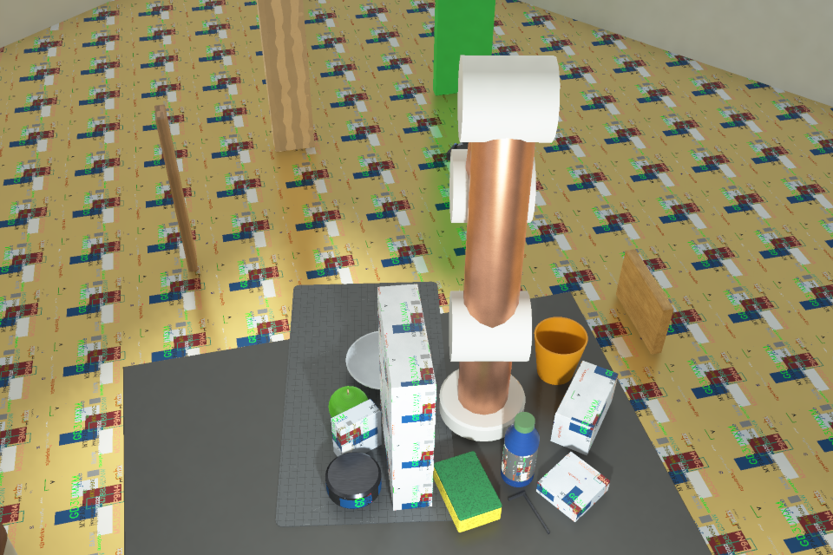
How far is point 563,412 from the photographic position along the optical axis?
4.603 ft

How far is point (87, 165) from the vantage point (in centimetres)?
360.8

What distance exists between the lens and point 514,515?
4.423 ft

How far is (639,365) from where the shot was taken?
2.840 meters

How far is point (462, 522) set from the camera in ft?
4.281

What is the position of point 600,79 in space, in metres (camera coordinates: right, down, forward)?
(0.850, -0.918, 4.142)

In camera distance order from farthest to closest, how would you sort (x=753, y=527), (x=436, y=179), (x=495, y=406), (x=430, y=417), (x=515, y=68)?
(x=436, y=179), (x=753, y=527), (x=495, y=406), (x=430, y=417), (x=515, y=68)

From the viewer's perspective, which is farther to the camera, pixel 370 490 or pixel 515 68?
pixel 370 490

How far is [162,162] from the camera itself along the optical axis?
11.896 feet

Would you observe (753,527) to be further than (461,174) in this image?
Yes

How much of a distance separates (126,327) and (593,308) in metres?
1.557

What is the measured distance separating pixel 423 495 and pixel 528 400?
28.0 centimetres

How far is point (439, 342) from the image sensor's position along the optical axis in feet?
5.268

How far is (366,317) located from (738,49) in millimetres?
3134

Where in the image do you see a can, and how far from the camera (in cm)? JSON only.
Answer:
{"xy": [353, 479], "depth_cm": 134.8}

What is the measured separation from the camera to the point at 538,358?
1516 mm

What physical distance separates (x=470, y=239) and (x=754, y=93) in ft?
10.745

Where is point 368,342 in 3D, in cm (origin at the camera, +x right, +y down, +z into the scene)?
(-8.5, 11.4, 158.0)
